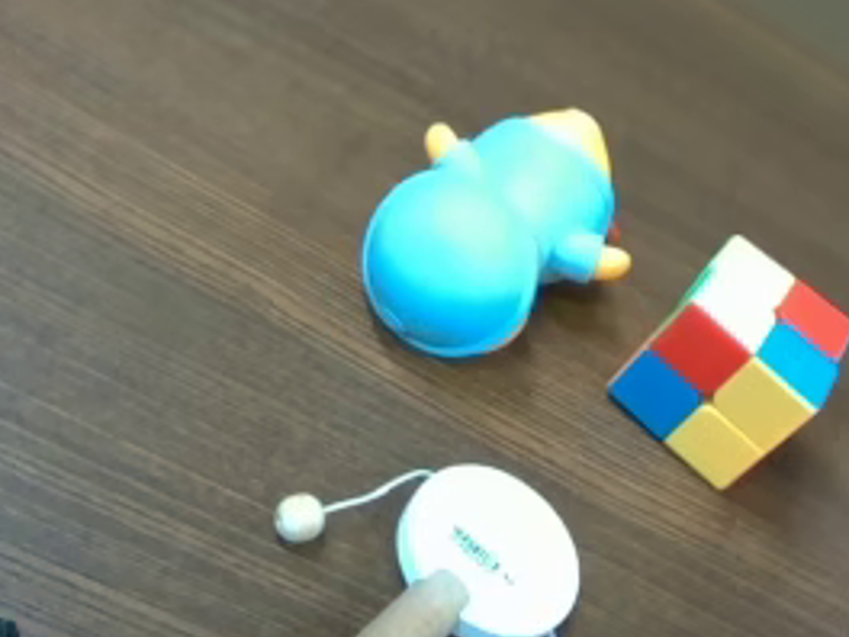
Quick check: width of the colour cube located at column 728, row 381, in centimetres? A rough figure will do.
7 cm.
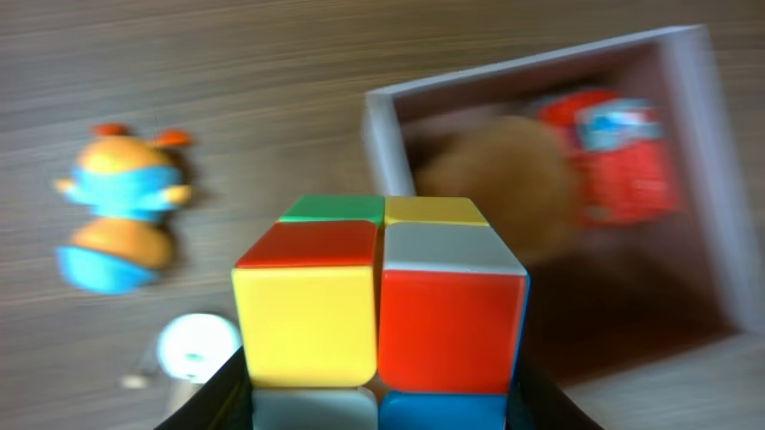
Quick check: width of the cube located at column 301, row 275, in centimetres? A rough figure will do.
2 cm.
